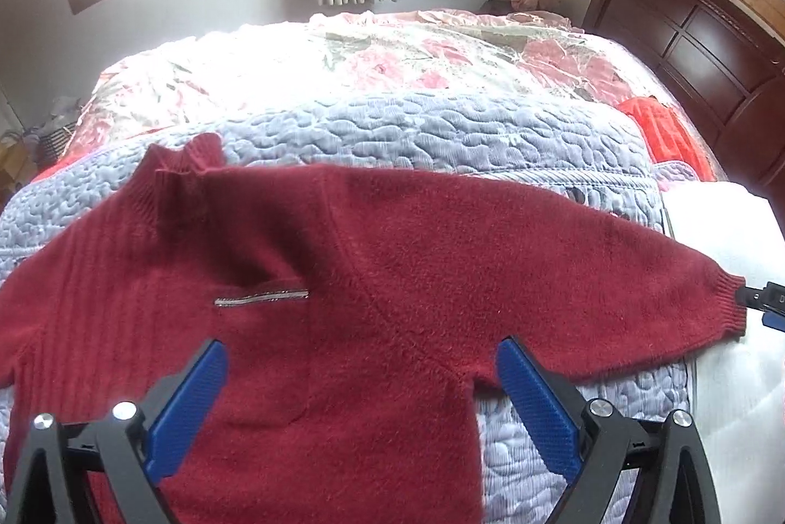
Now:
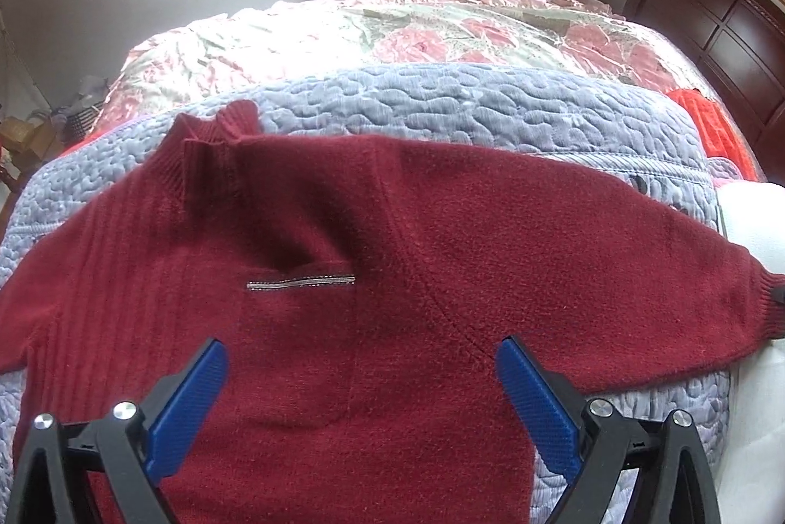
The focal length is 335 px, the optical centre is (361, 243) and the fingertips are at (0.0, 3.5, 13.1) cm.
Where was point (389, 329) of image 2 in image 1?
[340, 336]
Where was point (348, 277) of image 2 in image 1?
[302, 292]
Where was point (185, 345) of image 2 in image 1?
[162, 357]
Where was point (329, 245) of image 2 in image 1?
[285, 264]
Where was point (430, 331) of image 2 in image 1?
[375, 337]
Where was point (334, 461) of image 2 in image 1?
[298, 456]
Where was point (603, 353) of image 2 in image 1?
[541, 351]
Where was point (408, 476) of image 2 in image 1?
[364, 467]
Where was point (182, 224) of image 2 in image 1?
[155, 247]
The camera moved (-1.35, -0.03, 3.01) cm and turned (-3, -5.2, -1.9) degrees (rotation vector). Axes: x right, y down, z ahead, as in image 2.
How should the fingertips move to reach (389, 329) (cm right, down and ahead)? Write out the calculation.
In image 1: (340, 336)
Lens distortion: too large to triangulate
Depth: about 20.1 cm
Right of the camera = (x - centre x) * depth / focal length = (389 - 361) * 20.1 / 335 = 1.7 cm
Down from the camera = (y - centre y) * depth / focal length = (329 - 243) * 20.1 / 335 = 5.2 cm
Offset = (right, down, depth) - fingertips = (1.7, 5.2, 20.1) - (0.0, 3.5, 13.1) = (1.7, 1.7, 7.0) cm
Between the fingers? no
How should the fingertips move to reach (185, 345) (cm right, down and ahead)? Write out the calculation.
In image 1: (162, 357)
Lens distortion: too large to triangulate
Depth: about 21.8 cm
Right of the camera: about -13.2 cm
Down from the camera: about 7.6 cm
Offset = (right, down, depth) - fingertips = (-13.2, 7.6, 21.8) - (0.0, 3.5, 13.1) = (-13.2, 4.1, 8.7) cm
Between the fingers? no
